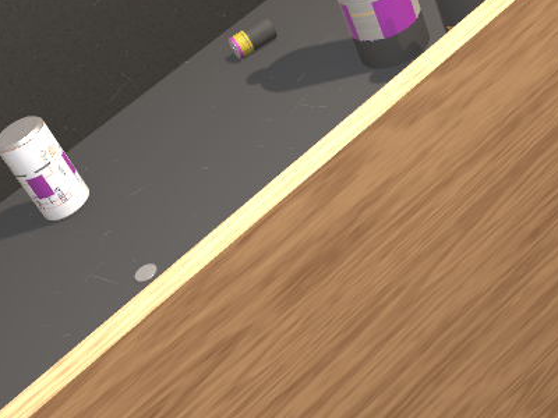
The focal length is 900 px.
**How much greater is the camera distance to the battery at [253, 38] than to the can at [42, 167]?
A) 3.1 inches
B) 6.9 inches**
B

**In this photo, does the spot at pixel [396, 63] lie less than 20 inches from the point the shot was taken from?
A) Yes
B) No**
B

**whether the spot at pixel [18, 138] is farther from the viewer than the spot at pixel [395, 389]
A) No
B) Yes**
B

**Work out whether the spot at pixel [258, 27] or the spot at pixel [34, 187] is the more distant one.
A) the spot at pixel [258, 27]
B) the spot at pixel [34, 187]**
A

**Depth of the spot at pixel [381, 20] from the viewer?
A) 23.4 inches
B) 41.4 inches**
B

**Has the spot at pixel [233, 395] got more than 49 inches of space between it and the camera?
A) No
B) Yes**
A

